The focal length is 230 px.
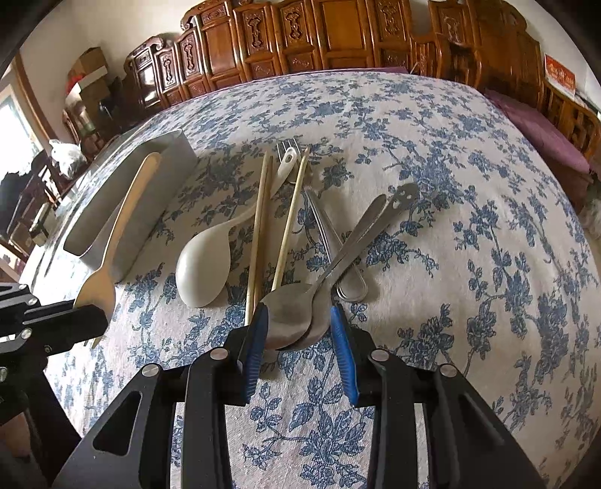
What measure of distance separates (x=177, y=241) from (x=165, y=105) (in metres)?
1.702

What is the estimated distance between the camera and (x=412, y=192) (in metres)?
0.178

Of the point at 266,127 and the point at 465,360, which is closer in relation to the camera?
the point at 465,360

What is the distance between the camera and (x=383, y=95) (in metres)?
0.315

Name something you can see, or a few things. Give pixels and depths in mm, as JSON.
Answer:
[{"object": "floral tablecloth", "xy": [469, 210], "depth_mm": 156}]

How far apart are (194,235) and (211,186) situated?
7.0cm

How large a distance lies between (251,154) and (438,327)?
0.261 meters

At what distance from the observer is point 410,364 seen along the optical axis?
0.357 ft

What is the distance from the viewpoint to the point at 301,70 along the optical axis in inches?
36.70

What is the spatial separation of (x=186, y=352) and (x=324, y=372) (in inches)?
3.74

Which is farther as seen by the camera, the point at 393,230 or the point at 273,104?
the point at 273,104

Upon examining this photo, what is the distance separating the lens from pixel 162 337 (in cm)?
14.7

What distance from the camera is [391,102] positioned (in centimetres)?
29.5

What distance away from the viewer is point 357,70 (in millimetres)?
794

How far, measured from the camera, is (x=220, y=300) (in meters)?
0.156

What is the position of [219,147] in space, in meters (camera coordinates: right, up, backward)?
(-0.113, 0.152, -0.293)

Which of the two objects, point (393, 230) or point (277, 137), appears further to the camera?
point (277, 137)

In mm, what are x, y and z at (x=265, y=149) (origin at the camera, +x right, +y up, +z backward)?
(-41, 126, -259)
